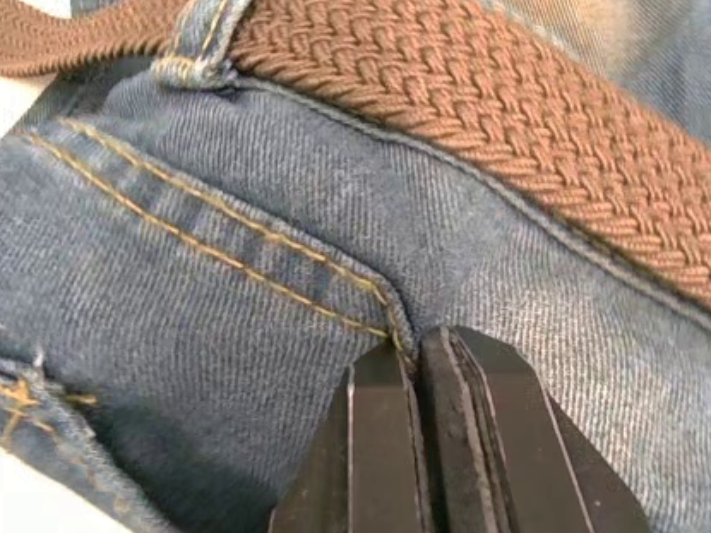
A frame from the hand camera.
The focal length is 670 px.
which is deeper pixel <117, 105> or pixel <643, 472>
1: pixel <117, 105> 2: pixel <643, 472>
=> 1
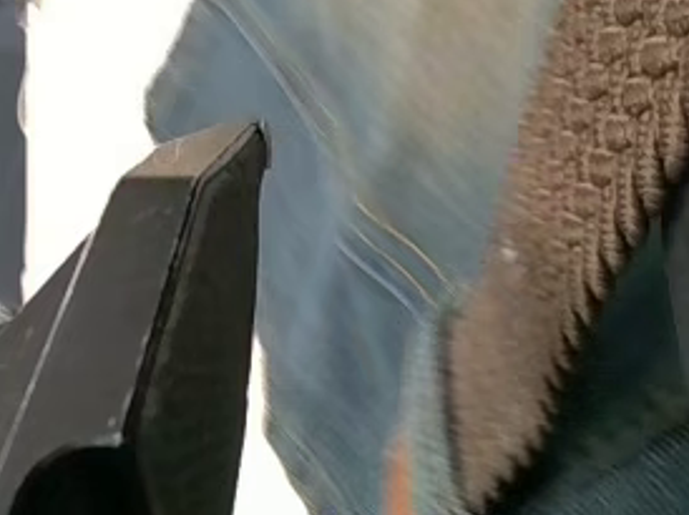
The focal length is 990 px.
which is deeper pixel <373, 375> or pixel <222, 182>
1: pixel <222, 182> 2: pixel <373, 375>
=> 2
